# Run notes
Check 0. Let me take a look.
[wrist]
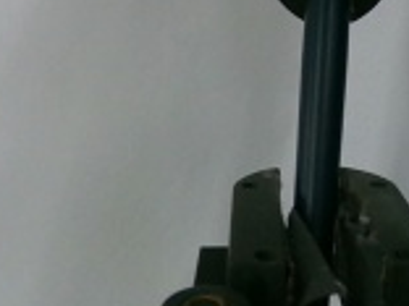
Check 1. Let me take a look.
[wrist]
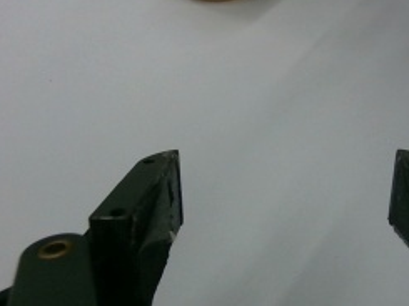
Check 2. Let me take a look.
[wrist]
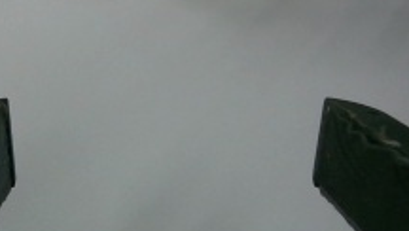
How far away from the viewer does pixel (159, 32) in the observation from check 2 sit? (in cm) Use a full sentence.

Along the camera's viewing axis, pixel (159, 32) in the observation from check 2 is 28.3 cm out.

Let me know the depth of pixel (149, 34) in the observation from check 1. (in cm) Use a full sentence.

The range from the camera to pixel (149, 34) in the observation from check 1 is 31.3 cm.

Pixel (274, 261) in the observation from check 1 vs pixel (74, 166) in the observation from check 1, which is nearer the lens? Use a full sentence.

Looking at pixel (274, 261) in the observation from check 1 and pixel (74, 166) in the observation from check 1, the camera sits closer to pixel (274, 261) in the observation from check 1.

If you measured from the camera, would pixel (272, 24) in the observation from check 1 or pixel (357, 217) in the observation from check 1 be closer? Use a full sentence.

Out of pixel (272, 24) in the observation from check 1 and pixel (357, 217) in the observation from check 1, closest to the camera is pixel (357, 217) in the observation from check 1.

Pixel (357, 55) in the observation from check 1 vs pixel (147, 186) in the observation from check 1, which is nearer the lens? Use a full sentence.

In the depth comparison of pixel (357, 55) in the observation from check 1 and pixel (147, 186) in the observation from check 1, the closer one is pixel (147, 186) in the observation from check 1.

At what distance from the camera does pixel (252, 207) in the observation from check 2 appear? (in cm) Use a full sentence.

Relative to the camera, pixel (252, 207) in the observation from check 2 sits at a depth of 20.9 cm.

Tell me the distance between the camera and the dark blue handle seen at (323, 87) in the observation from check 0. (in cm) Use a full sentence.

The picture puts the dark blue handle seen at (323, 87) in the observation from check 0 at a depth of 8.9 cm.

